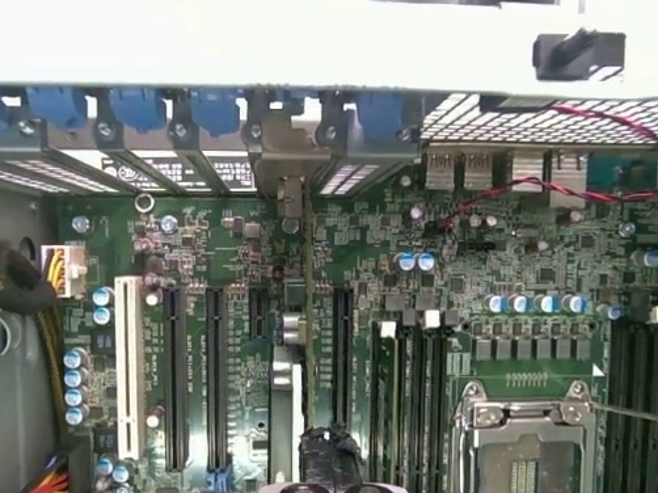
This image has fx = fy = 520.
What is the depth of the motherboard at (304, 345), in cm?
26.1
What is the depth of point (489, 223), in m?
0.244
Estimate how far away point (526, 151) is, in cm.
22.5
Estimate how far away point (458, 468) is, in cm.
26.2
